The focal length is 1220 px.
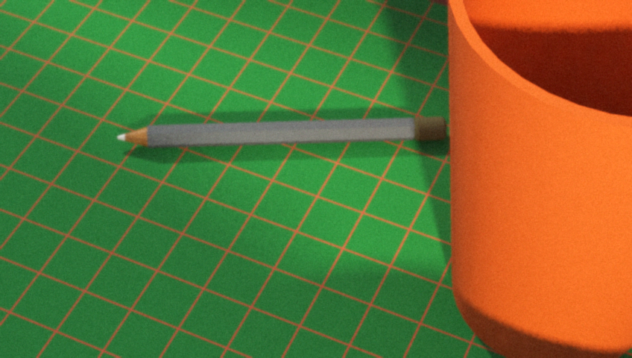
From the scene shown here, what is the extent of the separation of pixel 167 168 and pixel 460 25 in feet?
0.477

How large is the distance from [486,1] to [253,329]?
114mm

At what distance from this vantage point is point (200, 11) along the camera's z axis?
0.436 m

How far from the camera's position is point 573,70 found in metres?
0.337

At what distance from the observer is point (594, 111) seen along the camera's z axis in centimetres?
25.2

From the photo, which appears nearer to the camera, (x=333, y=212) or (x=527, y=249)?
(x=527, y=249)

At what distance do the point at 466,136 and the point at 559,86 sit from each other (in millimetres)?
63

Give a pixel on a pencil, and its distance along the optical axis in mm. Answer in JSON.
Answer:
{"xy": [289, 132], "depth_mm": 390}

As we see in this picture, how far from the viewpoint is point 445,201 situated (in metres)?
0.380

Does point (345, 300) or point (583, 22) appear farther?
point (345, 300)

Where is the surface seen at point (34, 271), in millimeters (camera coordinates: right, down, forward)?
(-83, 27, 359)

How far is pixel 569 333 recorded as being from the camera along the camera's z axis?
0.321m

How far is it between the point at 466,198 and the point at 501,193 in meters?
0.020

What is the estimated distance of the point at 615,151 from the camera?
25.6 centimetres

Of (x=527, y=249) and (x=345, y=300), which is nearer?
(x=527, y=249)

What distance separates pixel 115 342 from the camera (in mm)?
344

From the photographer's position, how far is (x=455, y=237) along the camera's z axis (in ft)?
1.086

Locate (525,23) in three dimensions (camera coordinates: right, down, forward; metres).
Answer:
(0.055, -0.041, 0.322)
